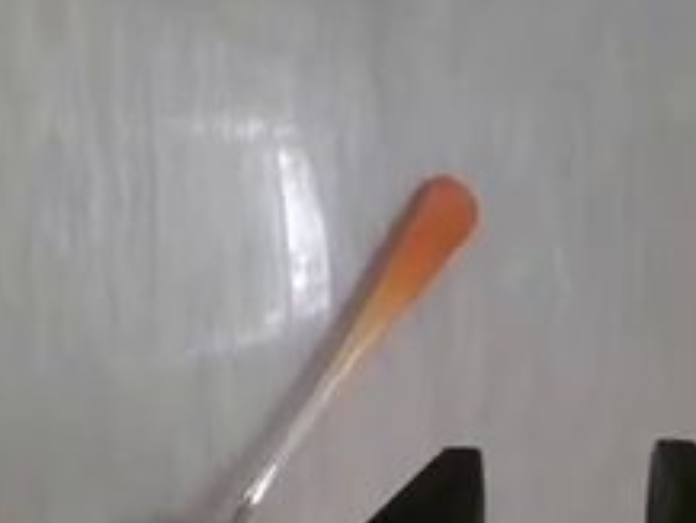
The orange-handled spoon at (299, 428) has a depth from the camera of 27.4 cm.
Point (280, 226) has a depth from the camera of 27.8 cm.
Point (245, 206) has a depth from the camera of 27.5 cm.
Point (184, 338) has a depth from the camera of 26.7 cm.
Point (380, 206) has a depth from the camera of 28.7 cm.
